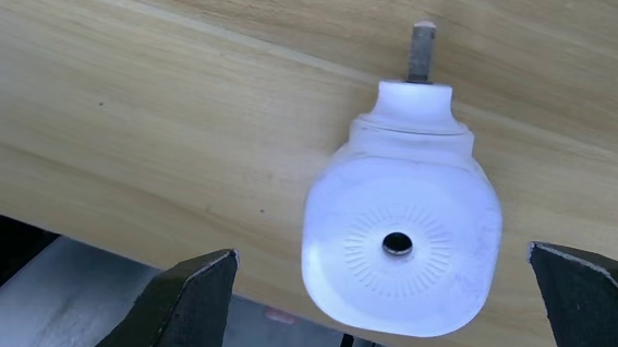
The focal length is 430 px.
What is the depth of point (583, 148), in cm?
14.3
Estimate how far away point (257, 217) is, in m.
0.18
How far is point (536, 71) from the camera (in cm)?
13.4
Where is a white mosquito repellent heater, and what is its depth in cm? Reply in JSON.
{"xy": [399, 240], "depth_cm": 11.6}
